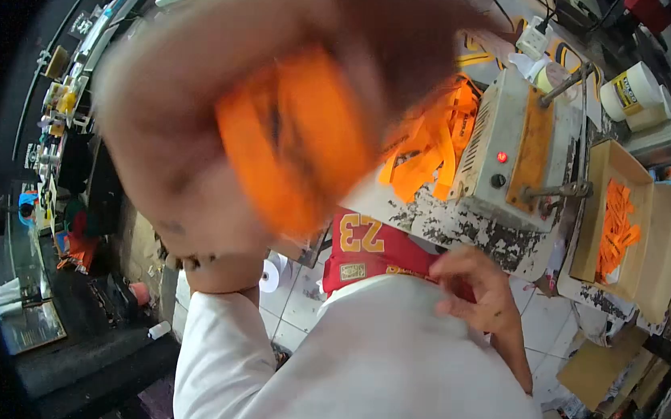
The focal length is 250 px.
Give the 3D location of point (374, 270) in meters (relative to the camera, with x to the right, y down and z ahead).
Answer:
(0.082, 0.133, 0.520)

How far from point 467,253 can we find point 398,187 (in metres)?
0.148

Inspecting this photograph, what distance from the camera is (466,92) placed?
0.950 ft

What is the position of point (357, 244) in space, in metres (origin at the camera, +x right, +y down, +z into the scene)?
(0.048, 0.077, 0.543)

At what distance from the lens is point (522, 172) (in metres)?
0.205

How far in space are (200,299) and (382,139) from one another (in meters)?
0.325

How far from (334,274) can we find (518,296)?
116.2cm

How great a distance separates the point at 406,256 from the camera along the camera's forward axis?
0.515m

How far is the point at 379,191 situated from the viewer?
36.1 centimetres

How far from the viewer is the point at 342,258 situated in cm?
54.9

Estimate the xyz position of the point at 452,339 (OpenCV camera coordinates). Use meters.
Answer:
(0.139, 0.158, 0.243)

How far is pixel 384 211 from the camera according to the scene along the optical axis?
361 millimetres

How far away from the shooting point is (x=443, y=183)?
0.342 m

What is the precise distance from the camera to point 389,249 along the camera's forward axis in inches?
20.79

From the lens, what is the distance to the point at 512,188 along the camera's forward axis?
0.685ft
